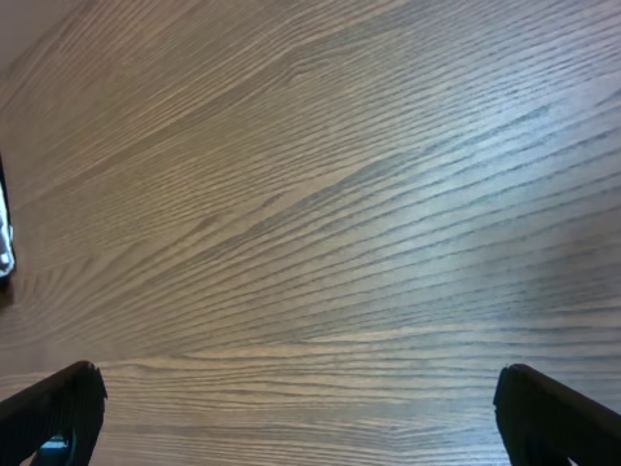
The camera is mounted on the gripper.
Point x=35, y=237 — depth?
Roughly 20 inches.
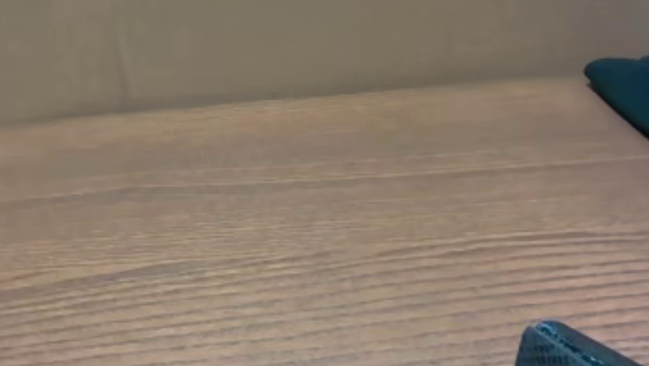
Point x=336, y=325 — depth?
Roughly 14 inches.
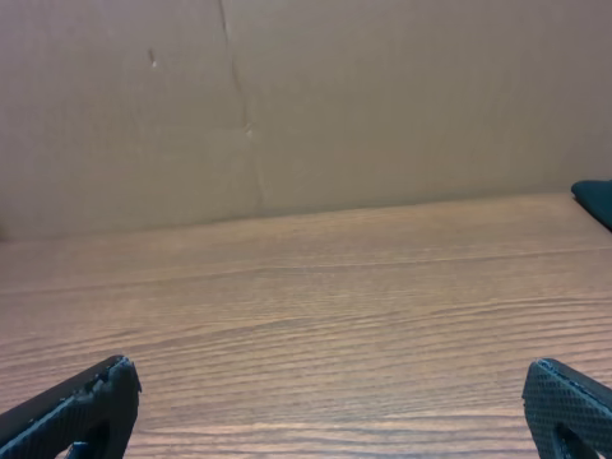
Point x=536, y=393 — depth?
Roughly 3 inches.
